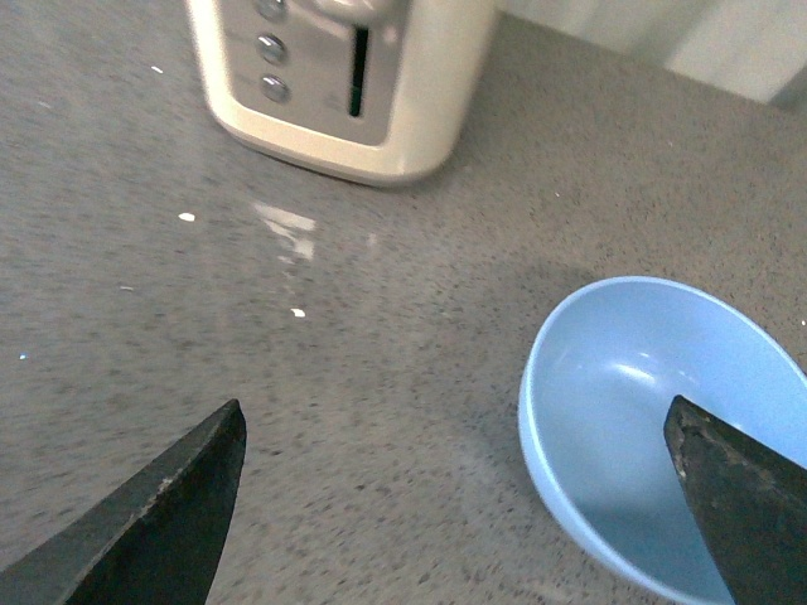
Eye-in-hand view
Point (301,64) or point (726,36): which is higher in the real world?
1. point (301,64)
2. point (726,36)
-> 1
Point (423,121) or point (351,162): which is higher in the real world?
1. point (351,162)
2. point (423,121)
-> 2
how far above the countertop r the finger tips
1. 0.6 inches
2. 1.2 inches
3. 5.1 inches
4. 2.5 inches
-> 3
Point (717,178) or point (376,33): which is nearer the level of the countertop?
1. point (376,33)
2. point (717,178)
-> 2
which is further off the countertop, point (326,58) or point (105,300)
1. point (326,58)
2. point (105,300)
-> 1
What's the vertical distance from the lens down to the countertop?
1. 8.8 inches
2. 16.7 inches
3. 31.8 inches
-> 1
